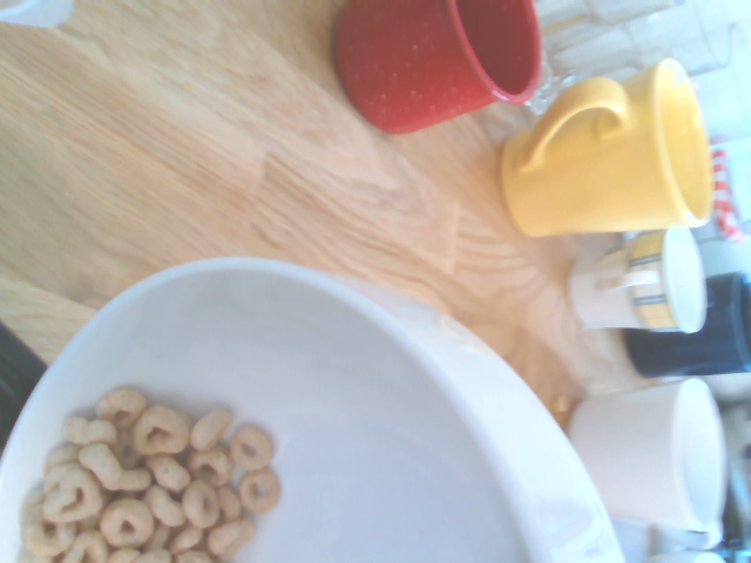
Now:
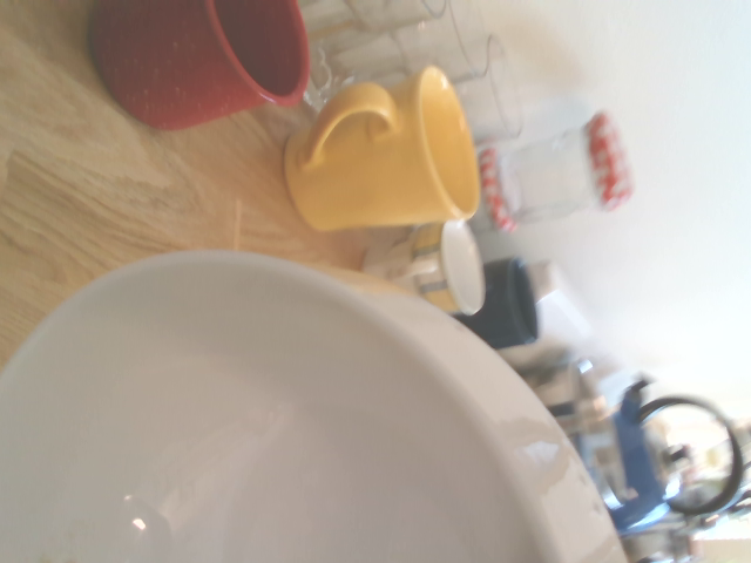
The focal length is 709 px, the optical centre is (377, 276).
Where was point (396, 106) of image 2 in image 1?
[629, 101]
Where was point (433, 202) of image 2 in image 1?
[662, 205]
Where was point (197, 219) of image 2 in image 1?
[419, 221]
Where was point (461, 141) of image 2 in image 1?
[694, 140]
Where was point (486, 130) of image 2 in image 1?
[719, 129]
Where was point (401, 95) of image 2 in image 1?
[636, 89]
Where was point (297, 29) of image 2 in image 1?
[530, 27]
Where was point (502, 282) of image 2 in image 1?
[725, 299]
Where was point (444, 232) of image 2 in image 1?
[666, 241]
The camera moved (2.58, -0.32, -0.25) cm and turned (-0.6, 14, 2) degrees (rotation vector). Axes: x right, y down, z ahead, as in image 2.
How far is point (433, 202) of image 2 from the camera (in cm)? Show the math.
Same point in image 1: (662, 205)
Lens distortion: small
Without the rotation = (662, 205) rotated by (0.6, -14, -2) degrees = (473, 196)
Parallax in x = 473 − 433 = 40 px
Pixels from centre = 473 − 377 = 96 px
Depth = (focal length × move right − pixels from centre × move ahead) / parallax = (709 × 2.58 − 96 × (-0.25)) / 40 = (1829.22 − (-24)) / 40 = 1853.22 / 40 = 46.3 cm
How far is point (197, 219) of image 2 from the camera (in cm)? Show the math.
Same point in image 1: (419, 221)
Lens distortion: small
Without the rotation = (419, 221) rotated by (0.6, -14, -2) degrees = (242, 214)
Parallax in x = 242 − 197 = 45 px
Pixels from centre = 242 − 377 = -135 px
Depth = (focal length × move right − pixels from centre × move ahead) / parallax = (709 × 2.58 − (-135) × (-0.25)) / 45 = (1829.22 − 33.75) / 45 = 1795.47 / 45 = 39.9 cm
